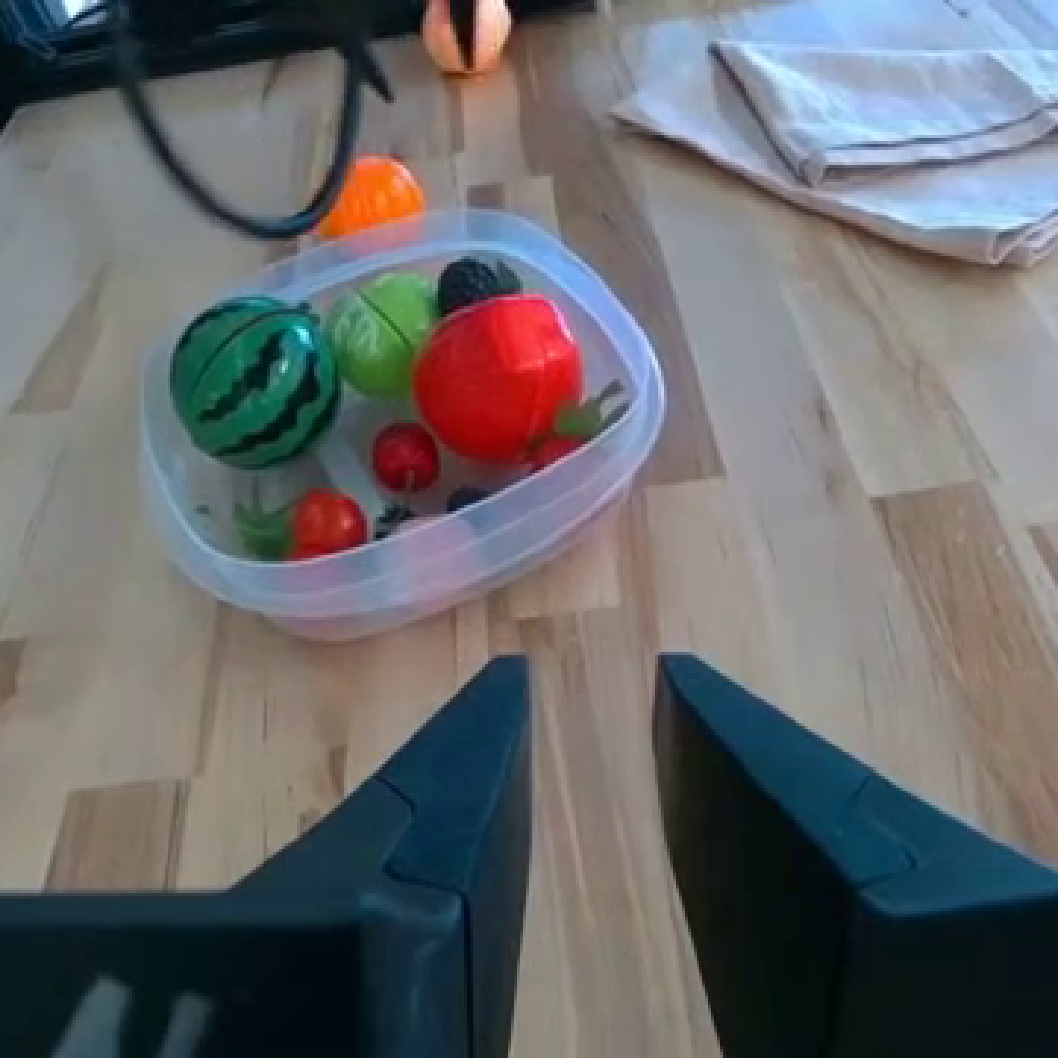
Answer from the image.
Once the picture is rotated 180 degrees, which would have the larger top-origin y pixel value, the green apple or the tupperware?
the green apple
Which way do you tap the striped melon, right or left in this view, to open the gap between it and the dark berry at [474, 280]?
left
If this photo were printed on thin paper and held up to a light, would the dark berry look to the right or left of the striped melon when seen from the back?
left
Reading the photo left to right like a line of English text, do you come to the tupperware after or before the photo's centre?
before
